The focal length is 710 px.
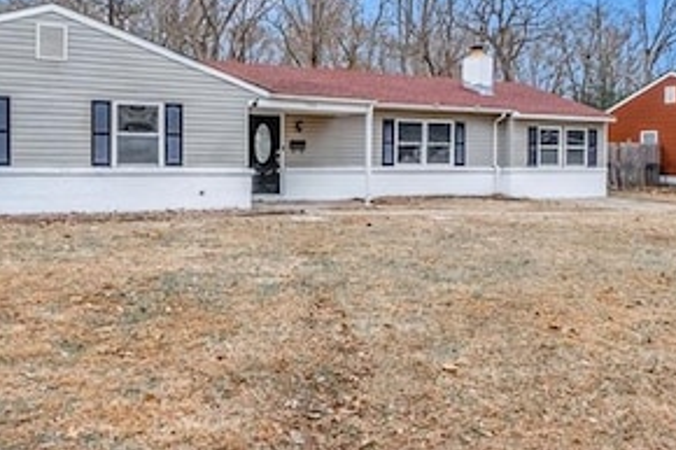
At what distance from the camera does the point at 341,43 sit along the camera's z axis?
29089 millimetres

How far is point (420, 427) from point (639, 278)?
4530mm

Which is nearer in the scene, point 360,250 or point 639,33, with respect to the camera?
point 360,250

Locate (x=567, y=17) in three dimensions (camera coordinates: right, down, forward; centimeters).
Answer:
(1091, -986, 3248)

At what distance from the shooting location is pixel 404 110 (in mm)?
17508

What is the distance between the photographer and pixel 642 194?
848 inches

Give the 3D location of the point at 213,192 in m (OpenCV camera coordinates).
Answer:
(-2.46, -0.68, 14.27)

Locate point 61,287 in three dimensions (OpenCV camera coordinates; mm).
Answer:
(-2475, 546, 6594)

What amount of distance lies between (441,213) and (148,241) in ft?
21.0

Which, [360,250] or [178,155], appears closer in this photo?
[360,250]

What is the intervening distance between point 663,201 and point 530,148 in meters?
3.82

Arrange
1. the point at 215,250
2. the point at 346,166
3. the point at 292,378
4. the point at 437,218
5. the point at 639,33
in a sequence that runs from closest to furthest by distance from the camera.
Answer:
the point at 292,378 → the point at 215,250 → the point at 437,218 → the point at 346,166 → the point at 639,33

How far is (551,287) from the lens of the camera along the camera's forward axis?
685 cm

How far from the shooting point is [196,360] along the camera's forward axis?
475 cm

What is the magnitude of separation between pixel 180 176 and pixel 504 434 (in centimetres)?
1112

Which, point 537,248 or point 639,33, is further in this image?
point 639,33

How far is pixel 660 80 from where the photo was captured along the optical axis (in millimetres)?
25876

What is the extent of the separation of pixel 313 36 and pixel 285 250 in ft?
69.8

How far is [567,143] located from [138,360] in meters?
18.0

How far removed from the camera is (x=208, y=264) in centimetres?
783

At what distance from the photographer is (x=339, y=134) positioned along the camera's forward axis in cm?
1698

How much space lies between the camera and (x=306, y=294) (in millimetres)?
6495

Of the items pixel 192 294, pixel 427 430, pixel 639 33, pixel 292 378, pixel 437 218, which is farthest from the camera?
pixel 639 33
